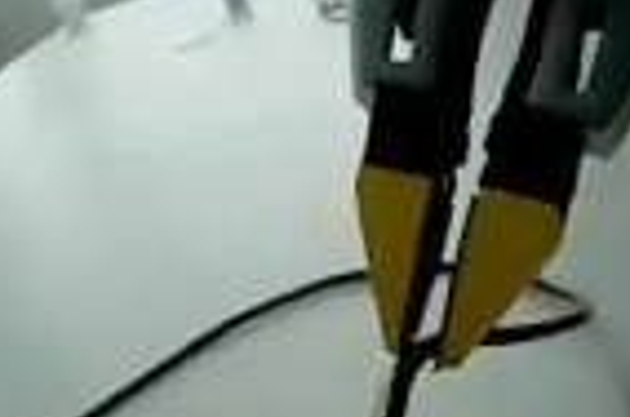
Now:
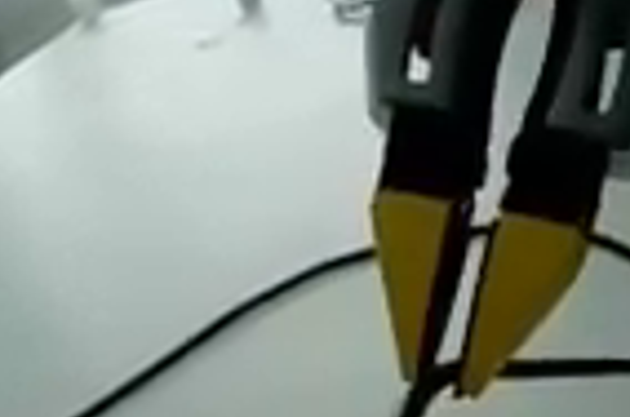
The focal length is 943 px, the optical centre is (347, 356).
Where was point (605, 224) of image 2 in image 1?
[582, 200]
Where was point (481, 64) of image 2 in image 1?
[462, 44]
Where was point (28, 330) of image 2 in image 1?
[19, 336]
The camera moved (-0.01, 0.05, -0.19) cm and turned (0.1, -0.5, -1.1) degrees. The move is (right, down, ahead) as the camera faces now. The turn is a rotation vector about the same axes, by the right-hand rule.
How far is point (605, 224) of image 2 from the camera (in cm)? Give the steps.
Same point in image 1: (582, 200)
Lens distortion: too large to triangulate
Depth ≈ 52.5 cm
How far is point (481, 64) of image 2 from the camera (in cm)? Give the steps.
Same point in image 1: (462, 44)
Lens distortion: too large to triangulate
Depth ≈ 23.4 cm
